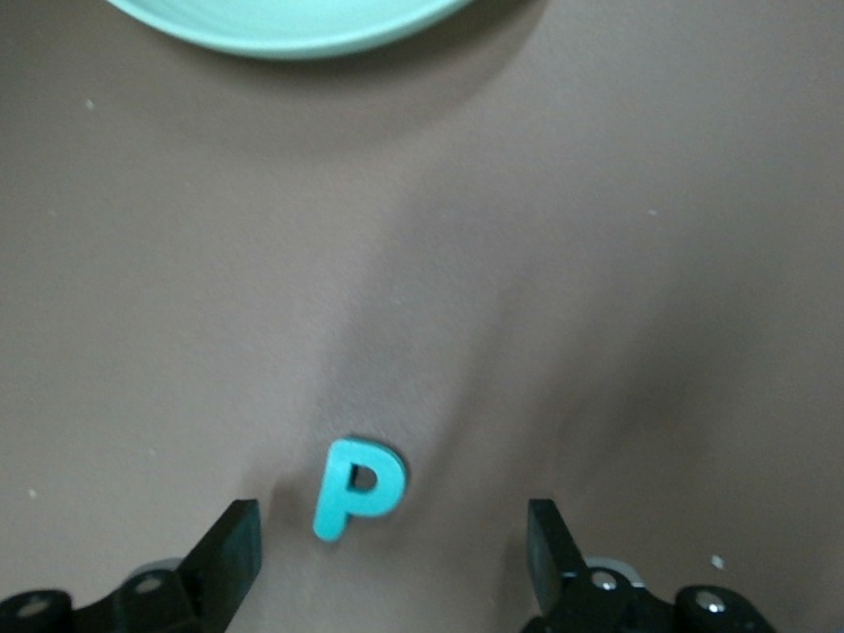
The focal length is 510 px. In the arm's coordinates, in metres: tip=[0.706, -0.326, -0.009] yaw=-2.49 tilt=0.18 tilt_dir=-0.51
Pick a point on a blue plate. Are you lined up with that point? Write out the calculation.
Blue plate: at (273, 29)
Where the gripper would land: (394, 514)
Offset right in the picture ≈ -0.040 m
Offset up in the picture ≈ 0.164 m
Picture right, in the arm's axes = (cos(yaw), sin(yaw)) = (cos(-2.49), sin(-2.49)) = (-0.795, -0.606)
Picture up, in the arm's axes = (-sin(yaw), cos(yaw)) = (0.606, -0.795)
Move = offset right × picture right + offset up × picture up = -0.040 × (-0.795, -0.606) + 0.164 × (0.606, -0.795) = (0.131, -0.106) m
Target = tip + move = (0.706, -0.326) + (0.131, -0.106) = (0.837, -0.432) m
Length of the move = √(0.131² + (-0.106)²) = 0.169 m
Lined up (within 0.02 m)? 0.169 ≥ 0.02, so no
